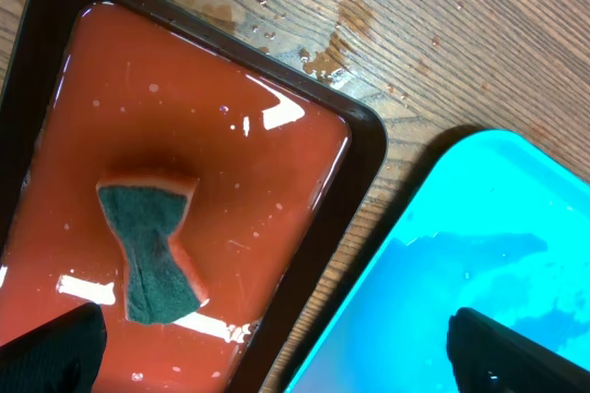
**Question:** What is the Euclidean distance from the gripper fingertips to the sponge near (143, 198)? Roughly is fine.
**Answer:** Approx. 5 in

